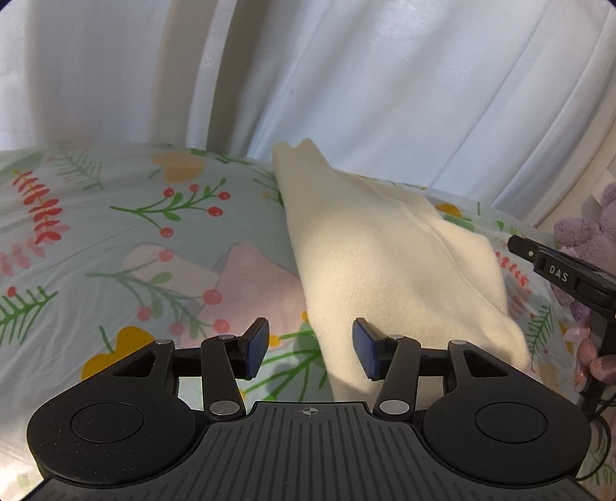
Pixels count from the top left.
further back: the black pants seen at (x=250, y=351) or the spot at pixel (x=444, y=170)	Black pants not found
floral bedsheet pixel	(x=116, y=246)
